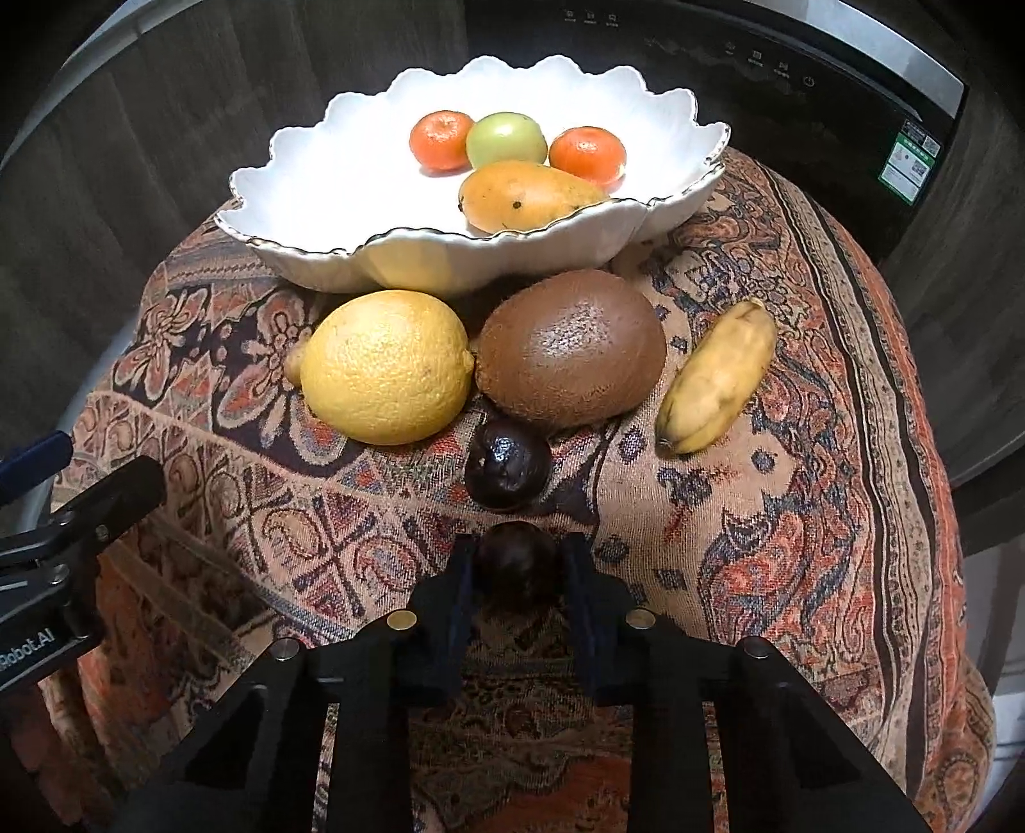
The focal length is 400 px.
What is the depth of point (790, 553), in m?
0.117
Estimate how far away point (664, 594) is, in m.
0.114
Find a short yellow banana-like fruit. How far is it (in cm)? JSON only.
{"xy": [710, 391], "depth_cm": 12.4}
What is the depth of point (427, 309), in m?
0.116
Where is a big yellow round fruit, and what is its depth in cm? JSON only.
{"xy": [385, 371], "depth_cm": 10.9}
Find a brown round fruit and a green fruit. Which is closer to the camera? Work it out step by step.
Brown round fruit: pixel (574, 351), depth ≈ 11.3 cm
Green fruit: pixel (500, 137), depth ≈ 17.4 cm
Compare the depths: 11.3 < 17.4
Closer to the camera: brown round fruit
